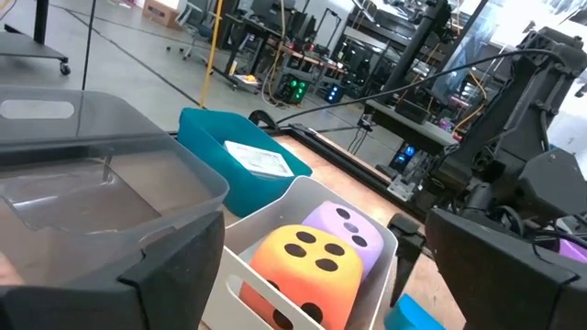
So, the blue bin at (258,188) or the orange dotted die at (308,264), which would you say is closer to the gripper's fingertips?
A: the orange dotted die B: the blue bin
A
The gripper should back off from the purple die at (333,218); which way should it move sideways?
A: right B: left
B
